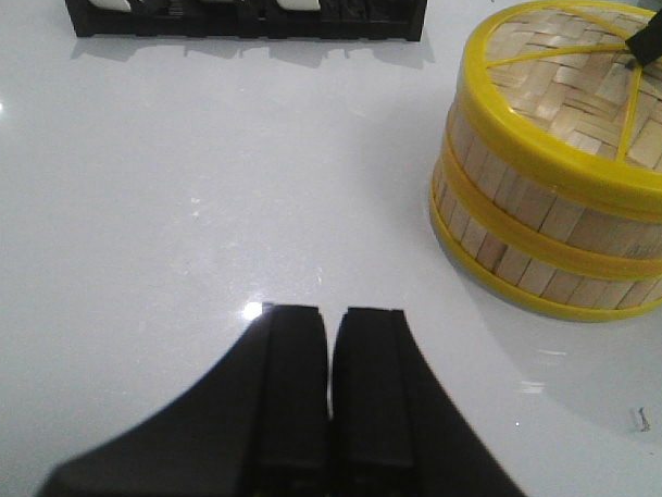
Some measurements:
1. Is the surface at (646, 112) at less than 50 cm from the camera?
yes
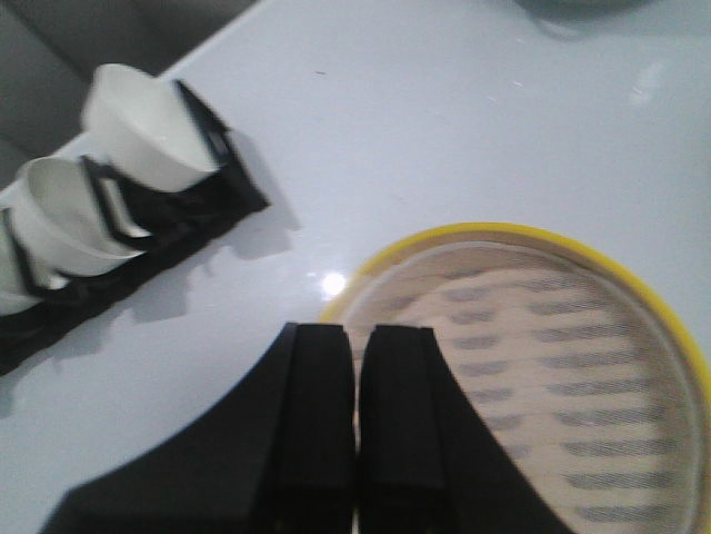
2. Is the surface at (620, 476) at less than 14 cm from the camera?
no
